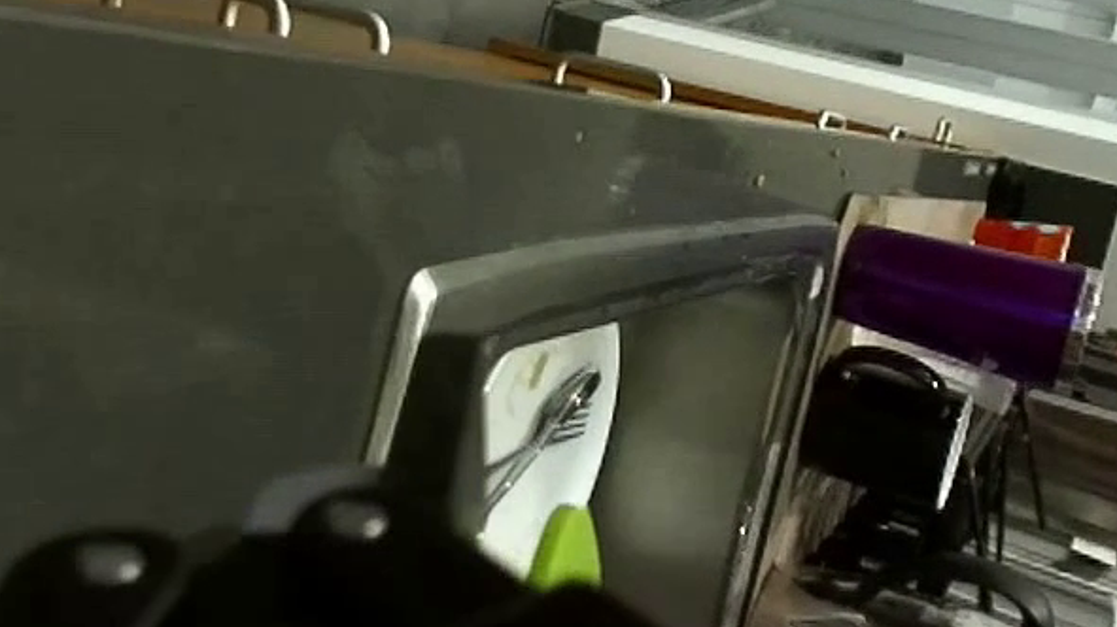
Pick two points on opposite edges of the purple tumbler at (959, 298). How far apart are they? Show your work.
Actual span ≈ 7.3 cm
Edges: (948, 355), (970, 246)
Span in the image = sqrt((970 - 948)^2 + (355 - 246)^2) = 111 px
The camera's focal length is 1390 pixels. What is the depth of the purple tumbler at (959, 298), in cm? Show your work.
Depth = focal length * actual span / span in the image = 1390 * 7.3 / 111 = 91.4 cm
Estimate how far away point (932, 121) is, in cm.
219.0
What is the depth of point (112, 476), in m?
0.265
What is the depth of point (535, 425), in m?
0.780
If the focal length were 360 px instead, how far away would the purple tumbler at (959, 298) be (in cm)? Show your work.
Depth = focal length * actual span / span in the image = 360 * 7.3 / 111 = 23.7 cm
